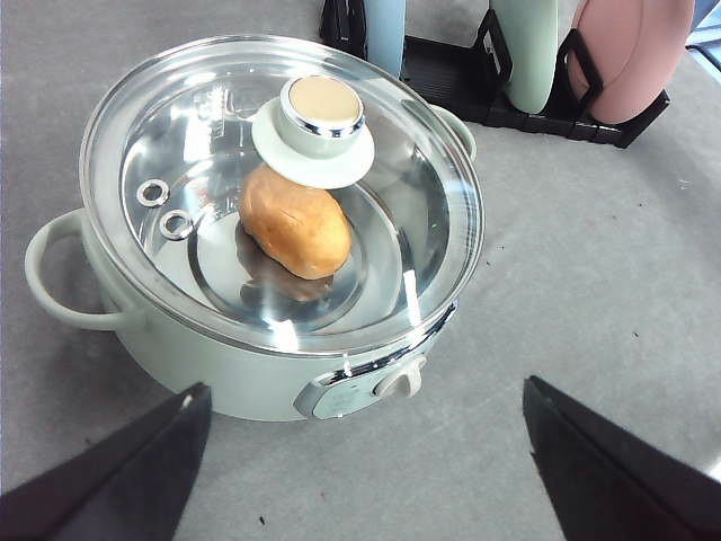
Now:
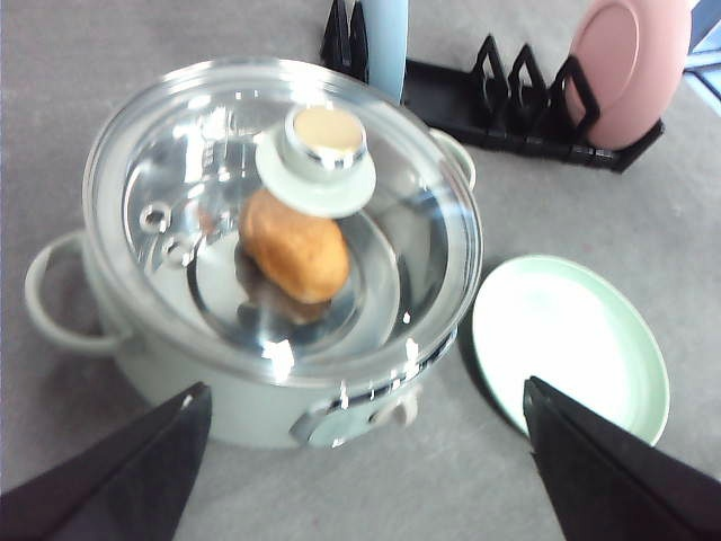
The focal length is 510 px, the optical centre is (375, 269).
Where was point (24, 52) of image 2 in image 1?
[20, 37]
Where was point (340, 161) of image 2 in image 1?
[337, 131]
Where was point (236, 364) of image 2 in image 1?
[238, 338]
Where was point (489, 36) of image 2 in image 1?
[490, 10]
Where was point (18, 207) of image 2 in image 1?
[19, 192]
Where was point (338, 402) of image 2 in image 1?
[341, 373]
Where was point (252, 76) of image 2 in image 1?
[248, 52]
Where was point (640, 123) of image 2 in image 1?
[643, 97]
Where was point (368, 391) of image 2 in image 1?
[371, 362]
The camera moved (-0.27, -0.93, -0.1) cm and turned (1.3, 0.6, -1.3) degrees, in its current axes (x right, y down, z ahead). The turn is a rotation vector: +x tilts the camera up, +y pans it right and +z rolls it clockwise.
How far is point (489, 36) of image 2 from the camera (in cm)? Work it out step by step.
Match in image 1: (490, 10)
Lens distortion: small
Without the rotation = (490, 10) rotated by (-1.3, -0.6, 1.3) degrees = (489, 28)
Disparity in y = 28 - 36 = -8 px, too small to triangulate
Depth ~ 61.4 cm
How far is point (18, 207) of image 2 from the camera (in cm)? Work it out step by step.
Match in image 1: (19, 192)
Lens distortion: small
Without the rotation = (19, 192) rotated by (-1.3, -0.6, 1.3) degrees = (14, 195)
Disparity in y = 195 - 207 = -12 px
Pixels from centre = 195 - 269 = -74 px
Depth = (focal length * move down - pixels from centre * move ahead) / disparity = (510 * (-0.93) - (-74) * (-0.1)) / (-12) = (-474.3 - 7.4) / (-12) = -481.7 / (-12) = 40.1 cm
